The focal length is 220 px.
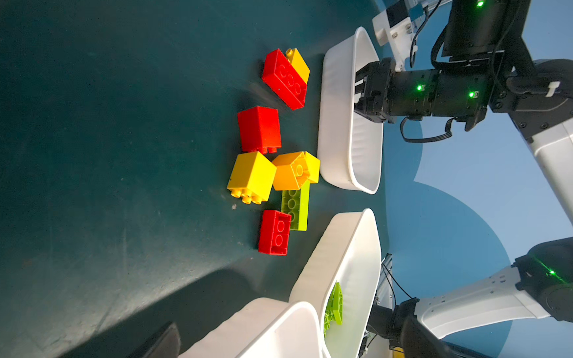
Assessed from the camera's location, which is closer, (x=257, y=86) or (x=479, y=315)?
(x=257, y=86)

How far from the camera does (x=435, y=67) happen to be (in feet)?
0.96

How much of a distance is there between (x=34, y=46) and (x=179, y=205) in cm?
11.8

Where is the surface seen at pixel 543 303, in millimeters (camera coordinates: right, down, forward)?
(358, 160, 285)

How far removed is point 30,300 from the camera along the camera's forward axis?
0.12 meters

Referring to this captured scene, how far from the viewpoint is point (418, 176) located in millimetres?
707

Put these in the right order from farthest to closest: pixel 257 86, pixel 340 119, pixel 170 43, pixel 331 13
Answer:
pixel 331 13 > pixel 340 119 > pixel 257 86 > pixel 170 43

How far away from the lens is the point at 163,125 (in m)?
0.18

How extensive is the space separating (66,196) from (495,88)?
402mm

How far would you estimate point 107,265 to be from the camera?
149 mm

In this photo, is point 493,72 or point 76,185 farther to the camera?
point 493,72

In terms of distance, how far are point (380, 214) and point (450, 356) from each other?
66.5 cm

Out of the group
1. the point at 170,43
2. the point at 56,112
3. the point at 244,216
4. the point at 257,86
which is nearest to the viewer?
the point at 56,112

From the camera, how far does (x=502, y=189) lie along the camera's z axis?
59.1 cm

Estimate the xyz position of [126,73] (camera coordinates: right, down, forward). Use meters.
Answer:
(-0.114, -0.070, 0.167)

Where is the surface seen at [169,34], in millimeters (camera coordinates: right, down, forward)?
(-95, -108, 193)

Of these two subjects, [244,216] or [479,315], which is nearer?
[244,216]

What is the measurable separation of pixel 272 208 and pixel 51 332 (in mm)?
202

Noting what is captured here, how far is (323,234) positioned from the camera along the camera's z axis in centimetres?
38.0

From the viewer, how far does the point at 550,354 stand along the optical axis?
0.53m

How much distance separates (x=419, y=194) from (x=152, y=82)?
76.0 cm

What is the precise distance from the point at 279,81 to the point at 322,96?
0.13 metres

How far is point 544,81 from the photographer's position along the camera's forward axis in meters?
0.23
